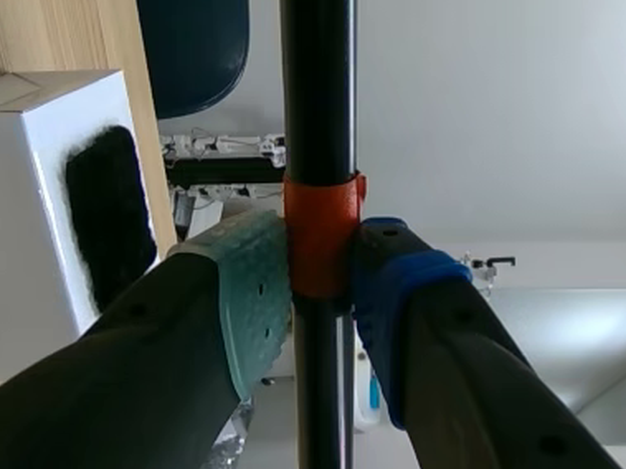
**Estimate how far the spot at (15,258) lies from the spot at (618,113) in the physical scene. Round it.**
approx 189 cm

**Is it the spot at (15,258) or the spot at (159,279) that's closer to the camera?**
That would be the spot at (159,279).

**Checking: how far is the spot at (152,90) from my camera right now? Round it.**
That's 65 cm.

